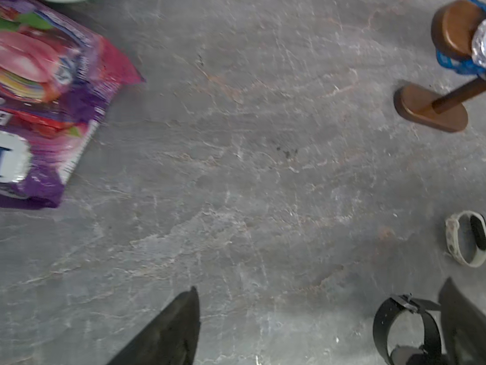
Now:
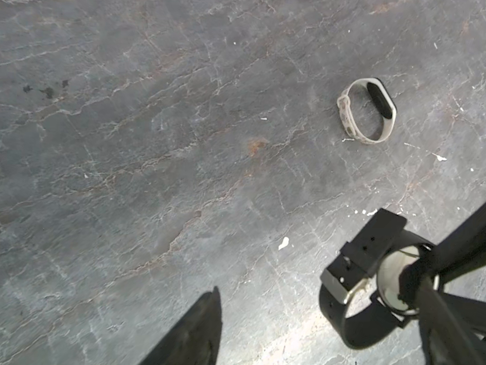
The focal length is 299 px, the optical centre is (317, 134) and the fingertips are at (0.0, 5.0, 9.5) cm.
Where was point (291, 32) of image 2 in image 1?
[425, 157]
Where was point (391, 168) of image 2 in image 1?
[474, 291]
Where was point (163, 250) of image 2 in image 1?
[317, 284]
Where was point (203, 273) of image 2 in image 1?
[334, 313]
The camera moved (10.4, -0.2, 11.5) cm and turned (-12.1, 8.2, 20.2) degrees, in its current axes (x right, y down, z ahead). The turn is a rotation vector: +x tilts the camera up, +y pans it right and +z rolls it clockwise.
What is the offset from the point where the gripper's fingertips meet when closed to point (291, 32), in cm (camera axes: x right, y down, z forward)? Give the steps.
Match in image 1: (425, 157)
Lens distortion: small
Corrected for the turn = (425, 157) rotated by (12.1, -8.2, -20.2) degrees = (371, 64)
Disparity in x = 371 - 291 = 80 px
Pixels from centre = 371 - 317 = 54 px
Depth = (focal length × move right - pixels from centre × move ahead) / disparity = (299 × 10.4 - 54 × 11.5) / 80 = (3109.6 - 621) / 80 = 2488.6 / 80 = 31.1 cm
Right of the camera ≈ -2.8 cm
Down from the camera ≈ -10.0 cm
From the fingertips = (right, down, depth) - fingertips = (-2.8, -10.0, 31.1) - (0.0, 5.0, 9.5) = (-2.8, -15.0, 21.6) cm
Between the fingers? no
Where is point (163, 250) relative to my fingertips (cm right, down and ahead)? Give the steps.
Match in image 1: (317, 284)
Lens distortion: small
Corrected for the turn = (317, 284) rotated by (12.1, -8.2, -20.2) degrees = (314, 211)
Disparity in x = 314 - 163 = 151 px
Pixels from centre = 314 - 317 = -3 px
Depth = (focal length × move right - pixels from centre × move ahead) / disparity = (299 × 10.4 - (-3) × 11.5) / 151 = (3109.6 - (-34.5)) / 151 = 3144.1 / 151 = 20.8 cm
Right of the camera ≈ -10.7 cm
Down from the camera ≈ 7.5 cm
From the fingertips = (right, down, depth) - fingertips = (-10.7, 7.5, 20.8) - (0.0, 5.0, 9.5) = (-10.7, 2.5, 11.3) cm
Between the fingers? no
